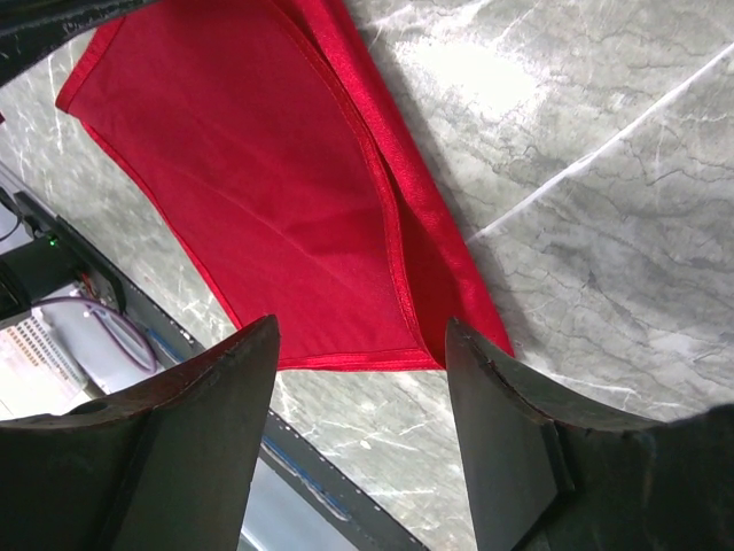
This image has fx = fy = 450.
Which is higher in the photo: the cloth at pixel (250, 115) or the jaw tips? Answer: The cloth at pixel (250, 115)
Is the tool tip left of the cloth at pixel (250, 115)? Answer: No
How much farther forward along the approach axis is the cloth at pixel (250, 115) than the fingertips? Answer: 115 mm
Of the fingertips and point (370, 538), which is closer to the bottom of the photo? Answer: Point (370, 538)
